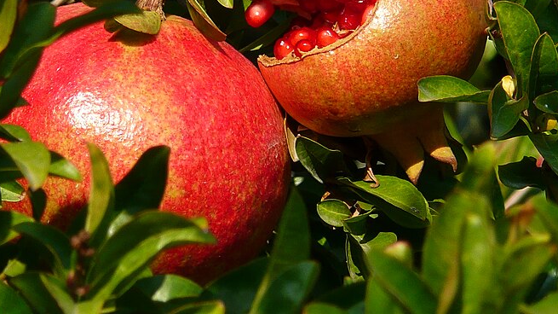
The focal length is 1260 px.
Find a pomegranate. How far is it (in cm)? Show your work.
Pixel: (171, 116)
Opposite edges: (43, 55), (281, 208)
Span in the image = √((281 - 43)² + (208 - 55)²) = 283 px
Actual span ≈ 8.1 cm
Depth = focal length × actual span / span in the image = 1260 × 8.1 / 283 = 36.1 cm
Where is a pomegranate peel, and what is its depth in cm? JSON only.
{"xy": [384, 27], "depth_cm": 37.0}
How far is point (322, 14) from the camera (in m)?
0.41
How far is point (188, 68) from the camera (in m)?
0.37
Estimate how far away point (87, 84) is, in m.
0.36
